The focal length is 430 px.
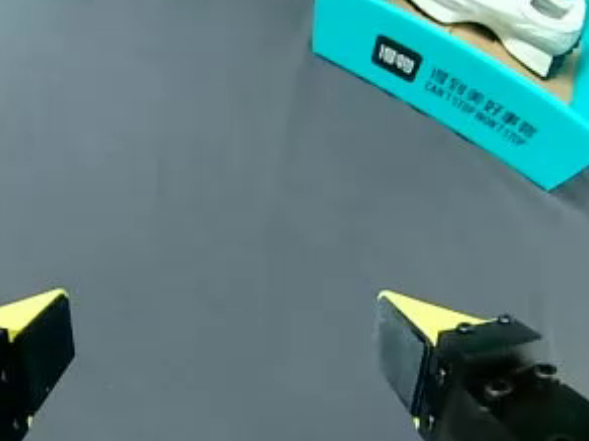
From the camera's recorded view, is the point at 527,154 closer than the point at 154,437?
No

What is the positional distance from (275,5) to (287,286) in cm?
38.2

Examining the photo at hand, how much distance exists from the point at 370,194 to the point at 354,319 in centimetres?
14.0

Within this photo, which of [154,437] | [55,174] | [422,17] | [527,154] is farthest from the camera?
[422,17]

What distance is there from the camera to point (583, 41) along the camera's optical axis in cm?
51.7

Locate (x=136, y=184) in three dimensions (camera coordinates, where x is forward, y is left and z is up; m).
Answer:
(0.477, 0.187, 0.040)

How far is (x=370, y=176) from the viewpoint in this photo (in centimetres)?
48.3

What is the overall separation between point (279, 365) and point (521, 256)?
1.002 feet

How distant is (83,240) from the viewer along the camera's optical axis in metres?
0.459

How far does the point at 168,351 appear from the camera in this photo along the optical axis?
1.428ft

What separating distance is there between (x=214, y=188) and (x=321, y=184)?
0.399ft

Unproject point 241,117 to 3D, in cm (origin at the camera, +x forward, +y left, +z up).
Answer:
(49.8, 6.4, 12.4)

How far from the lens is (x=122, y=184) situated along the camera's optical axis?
0.476m

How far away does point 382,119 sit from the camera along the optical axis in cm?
49.8

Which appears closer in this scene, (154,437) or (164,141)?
(154,437)

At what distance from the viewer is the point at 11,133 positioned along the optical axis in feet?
1.607

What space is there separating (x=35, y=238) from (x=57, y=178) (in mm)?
84

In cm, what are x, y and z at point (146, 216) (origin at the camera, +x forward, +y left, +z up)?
(46.8, 16.9, 0.2)

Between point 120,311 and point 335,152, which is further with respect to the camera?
point 335,152

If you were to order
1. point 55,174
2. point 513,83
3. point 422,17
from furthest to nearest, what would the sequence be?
point 422,17 > point 55,174 > point 513,83

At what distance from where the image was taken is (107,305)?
444 mm

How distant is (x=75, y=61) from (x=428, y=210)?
516 mm

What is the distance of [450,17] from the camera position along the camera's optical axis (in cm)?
51.2
